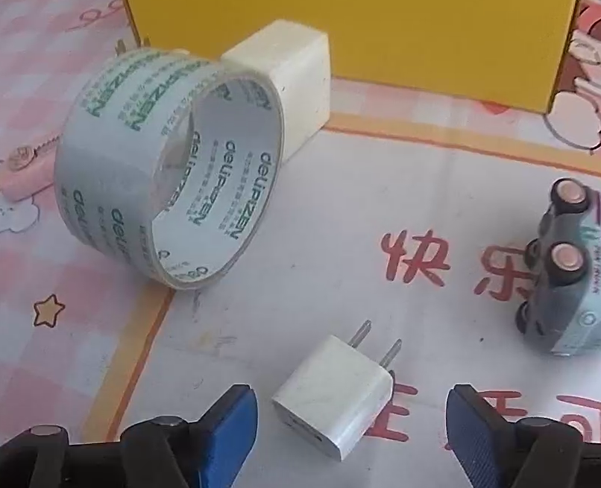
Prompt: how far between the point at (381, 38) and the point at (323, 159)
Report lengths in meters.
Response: Roughly 0.069 meters

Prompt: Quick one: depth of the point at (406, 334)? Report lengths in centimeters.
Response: Roughly 19.9 centimeters

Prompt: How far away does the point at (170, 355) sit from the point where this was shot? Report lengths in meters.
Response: Roughly 0.204 meters

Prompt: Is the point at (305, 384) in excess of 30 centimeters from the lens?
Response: No

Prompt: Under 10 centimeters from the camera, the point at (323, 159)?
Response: No

